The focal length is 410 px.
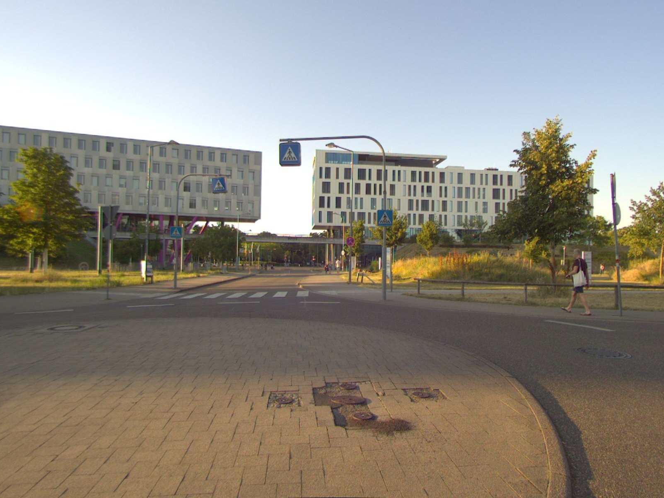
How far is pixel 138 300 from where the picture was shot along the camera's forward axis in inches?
590

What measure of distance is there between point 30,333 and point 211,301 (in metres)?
6.24

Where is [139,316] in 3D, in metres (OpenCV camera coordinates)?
(-4.94, 1.65, 10.54)

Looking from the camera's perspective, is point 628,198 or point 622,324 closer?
point 622,324

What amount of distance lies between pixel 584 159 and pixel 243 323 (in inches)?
515

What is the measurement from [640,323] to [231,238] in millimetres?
63845

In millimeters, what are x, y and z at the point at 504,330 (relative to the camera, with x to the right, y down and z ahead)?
(3470, 1591, 8183)

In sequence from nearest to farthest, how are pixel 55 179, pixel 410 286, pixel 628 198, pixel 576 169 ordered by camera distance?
pixel 576 169, pixel 410 286, pixel 55 179, pixel 628 198

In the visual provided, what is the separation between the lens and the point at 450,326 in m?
8.76

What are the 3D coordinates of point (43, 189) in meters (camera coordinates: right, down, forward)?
(-17.99, -3.57, 25.77)

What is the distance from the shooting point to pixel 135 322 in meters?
9.52

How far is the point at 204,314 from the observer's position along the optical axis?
11210 mm

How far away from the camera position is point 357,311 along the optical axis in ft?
37.2

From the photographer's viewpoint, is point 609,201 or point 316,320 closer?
point 316,320

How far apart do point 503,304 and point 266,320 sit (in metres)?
7.57

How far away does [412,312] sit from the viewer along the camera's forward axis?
35.7 ft

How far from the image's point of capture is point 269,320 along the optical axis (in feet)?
32.2

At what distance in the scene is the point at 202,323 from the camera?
368 inches

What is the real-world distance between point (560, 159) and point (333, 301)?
10.1m

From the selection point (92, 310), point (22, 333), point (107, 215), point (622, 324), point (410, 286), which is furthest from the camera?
point (410, 286)

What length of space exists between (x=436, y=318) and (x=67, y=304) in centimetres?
1233

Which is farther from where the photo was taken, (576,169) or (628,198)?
(628,198)

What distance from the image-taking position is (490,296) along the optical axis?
15.1m
